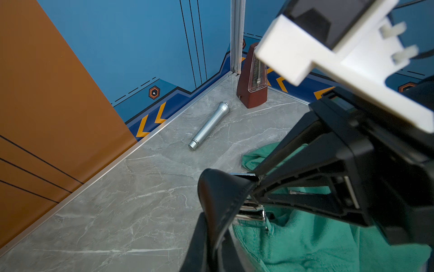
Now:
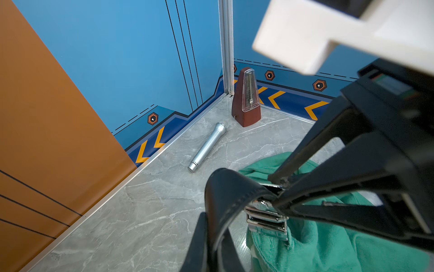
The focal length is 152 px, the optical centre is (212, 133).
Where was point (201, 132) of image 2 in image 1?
[203, 111]
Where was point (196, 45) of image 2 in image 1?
[203, 14]
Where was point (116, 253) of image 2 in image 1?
[116, 220]
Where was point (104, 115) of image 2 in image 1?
[103, 85]
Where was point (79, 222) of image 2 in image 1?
[80, 189]
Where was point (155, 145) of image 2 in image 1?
[156, 121]
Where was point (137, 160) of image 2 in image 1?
[138, 134]
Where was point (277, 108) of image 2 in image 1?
[285, 91]
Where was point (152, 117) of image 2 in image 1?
[153, 91]
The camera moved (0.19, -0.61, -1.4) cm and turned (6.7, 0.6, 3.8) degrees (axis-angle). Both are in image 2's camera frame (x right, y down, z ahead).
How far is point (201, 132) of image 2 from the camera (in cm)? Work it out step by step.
Match in image 1: (203, 111)
Lens distortion: small
Corrected for the turn = (203, 111) rotated by (-6.7, -0.6, -3.8) degrees = (201, 130)
Parallax in y = 130 − 132 = -2 px, too small to triangulate
Depth by eye ≈ 64.4 cm
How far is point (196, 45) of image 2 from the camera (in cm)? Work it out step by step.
Match in image 1: (203, 14)
Lens distortion: small, but non-square pixels can throw off triangulation
Depth by eye ≈ 60.7 cm
